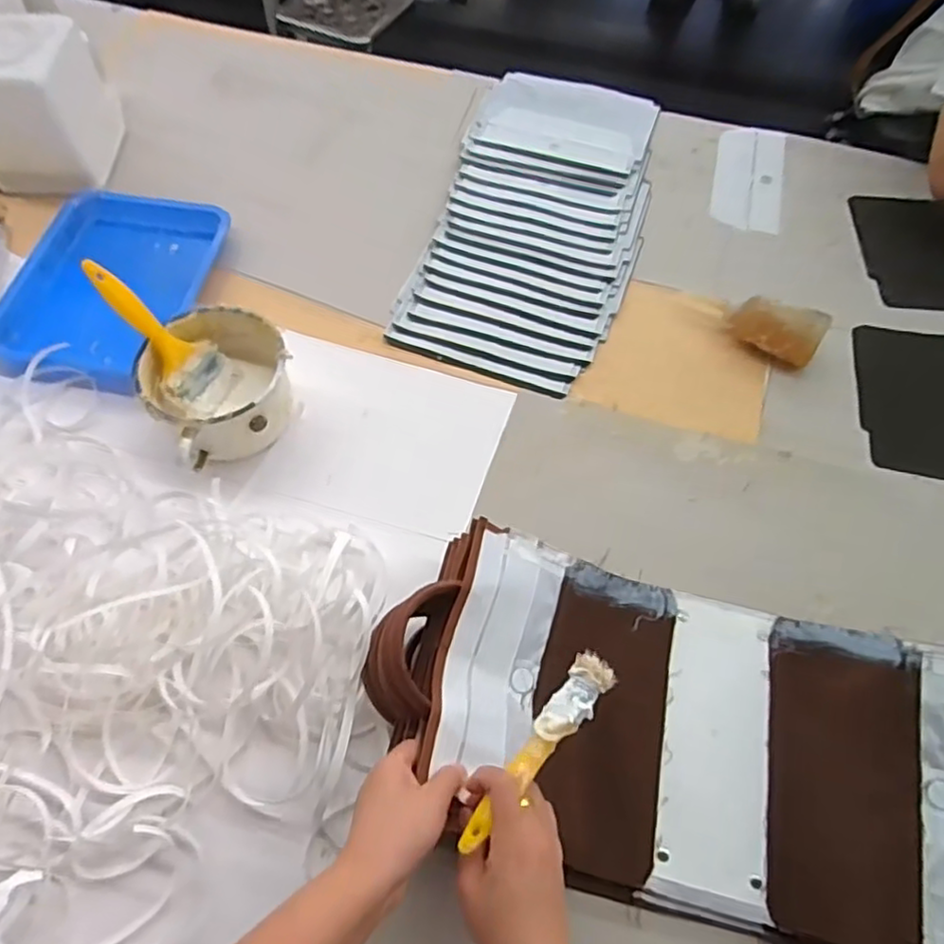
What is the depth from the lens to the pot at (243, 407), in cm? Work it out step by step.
Edge pixels: (199, 307), (199, 470)
Real size parallel to the image plane ≈ 17.5 cm
Size in the image = 470 − 307 = 163 px
Focal length ≈ 660 px
Depth = focal length × real size / size in the image = 660 × 17.5 / 163 = 70.9 cm
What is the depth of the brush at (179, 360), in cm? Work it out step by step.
Edge pixels: (81, 267), (240, 380)
Real size parallel to the image plane ≈ 20.1 cm
Size in the image = √((240 − 81)² + (380 − 267)²) = 195 px
Depth = focal length × real size / size in the image = 660 × 20.1 / 195 = 68.0 cm
